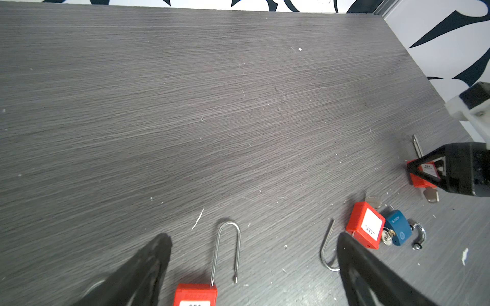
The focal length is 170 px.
Report the distance the silver key @ (430, 195) lies ahead of the fingertips along the gripper's heading. (Unit: cm) Tell me briefly. Answer: Around 17.7 centimetres forward.
how far sideways is the silver key @ (430, 195) from the tool tip
(Unit: cm) Tell me briefly. Answer: Something like 33.3 centimetres right.
